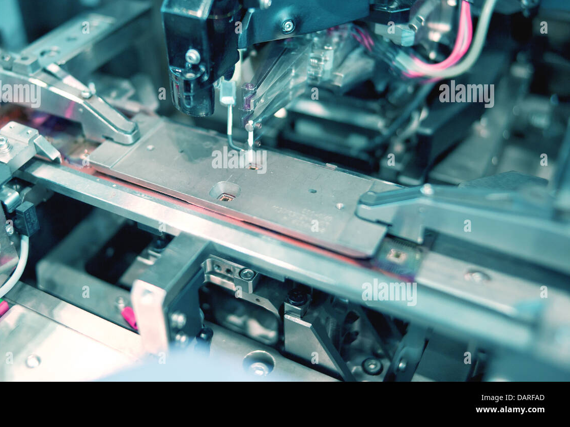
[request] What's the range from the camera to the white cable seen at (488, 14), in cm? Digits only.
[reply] 60.3
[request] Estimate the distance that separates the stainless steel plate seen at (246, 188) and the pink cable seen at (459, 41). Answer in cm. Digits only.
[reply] 18.8
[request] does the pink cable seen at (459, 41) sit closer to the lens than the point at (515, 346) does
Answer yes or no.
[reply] no
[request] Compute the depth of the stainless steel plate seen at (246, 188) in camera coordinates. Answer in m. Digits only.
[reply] 0.580
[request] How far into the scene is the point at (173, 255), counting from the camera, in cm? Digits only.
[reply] 54.5
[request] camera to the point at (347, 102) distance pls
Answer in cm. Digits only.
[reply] 71.7
